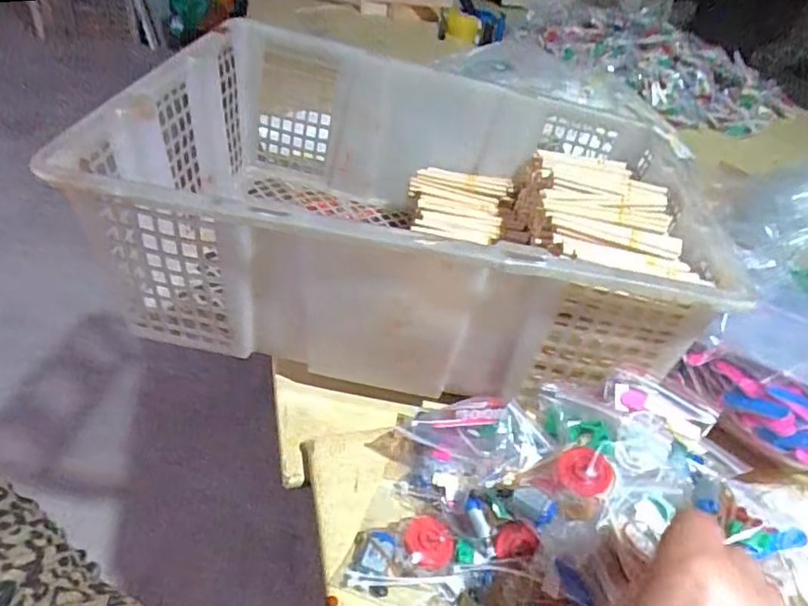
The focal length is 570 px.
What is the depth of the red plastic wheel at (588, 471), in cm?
36.4
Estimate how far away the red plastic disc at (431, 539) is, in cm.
38.1
